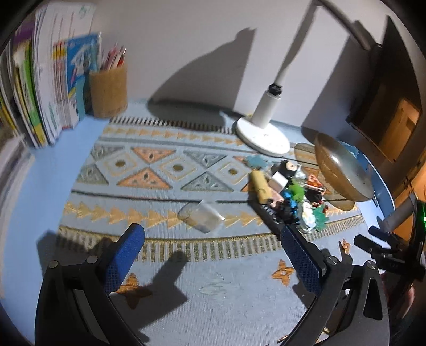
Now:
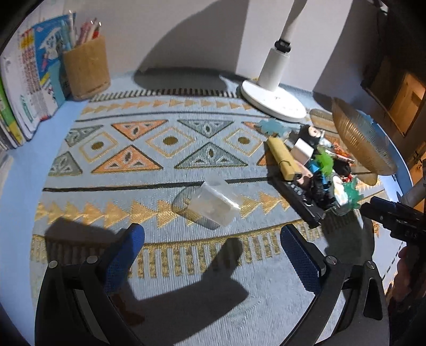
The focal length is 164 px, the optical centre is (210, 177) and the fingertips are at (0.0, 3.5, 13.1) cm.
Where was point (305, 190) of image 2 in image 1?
[276, 211]
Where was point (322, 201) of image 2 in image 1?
[289, 220]
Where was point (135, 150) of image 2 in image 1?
[151, 172]
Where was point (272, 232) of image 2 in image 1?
[247, 239]
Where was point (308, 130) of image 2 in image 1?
[286, 165]
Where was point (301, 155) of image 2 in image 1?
[276, 185]
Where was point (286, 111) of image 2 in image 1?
[271, 147]
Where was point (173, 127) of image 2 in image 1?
[180, 157]
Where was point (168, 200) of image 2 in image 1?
[175, 210]
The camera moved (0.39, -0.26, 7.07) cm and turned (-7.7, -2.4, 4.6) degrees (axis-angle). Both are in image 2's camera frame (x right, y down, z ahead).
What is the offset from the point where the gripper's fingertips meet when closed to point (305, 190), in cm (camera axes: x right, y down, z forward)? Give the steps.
In image 1: (276, 211)
Lens distortion: too large to triangulate
Depth ≈ 17.5 cm
Right of the camera ≈ 11.4 cm
Down from the camera ≈ 1.5 cm
Offset = (right, down, depth) − fingertips = (11.4, 1.5, 17.5) − (0.0, 3.5, 13.1) = (11.4, -2.0, 4.4) cm
Between the fingers? no
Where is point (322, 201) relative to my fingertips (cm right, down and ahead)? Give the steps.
In image 1: (289, 220)
Lens distortion: too large to triangulate
Depth ≈ 16.1 cm
Right of the camera ≈ 13.3 cm
Down from the camera ≈ 2.8 cm
Offset = (right, down, depth) − fingertips = (13.3, 2.8, 16.1) − (0.0, 3.5, 13.1) = (13.3, -0.7, 3.0) cm
Between the fingers? no
